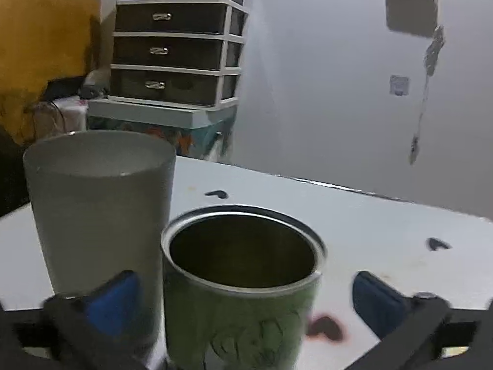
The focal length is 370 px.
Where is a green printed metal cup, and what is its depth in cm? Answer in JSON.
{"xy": [215, 324], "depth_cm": 13.6}
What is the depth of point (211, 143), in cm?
94.5
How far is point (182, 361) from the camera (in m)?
0.155
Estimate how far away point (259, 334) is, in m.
0.138
